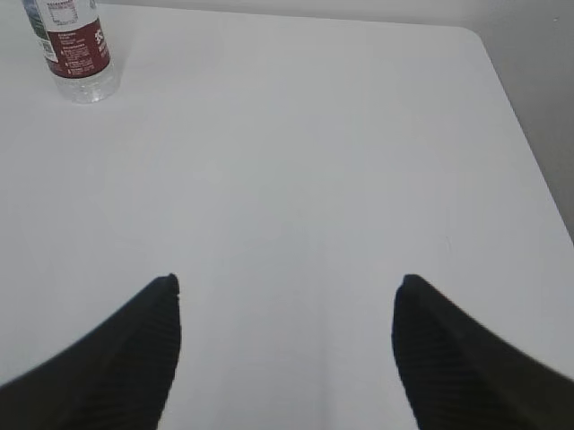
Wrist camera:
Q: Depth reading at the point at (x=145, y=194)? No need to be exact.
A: 41cm
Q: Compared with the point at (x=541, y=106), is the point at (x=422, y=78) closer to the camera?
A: yes
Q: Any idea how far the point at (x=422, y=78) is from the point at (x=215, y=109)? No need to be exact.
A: 26cm
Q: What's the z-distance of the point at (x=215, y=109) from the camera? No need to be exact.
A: 49cm
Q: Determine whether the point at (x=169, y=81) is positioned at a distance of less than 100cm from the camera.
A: yes
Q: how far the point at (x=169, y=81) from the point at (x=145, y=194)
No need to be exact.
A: 17cm
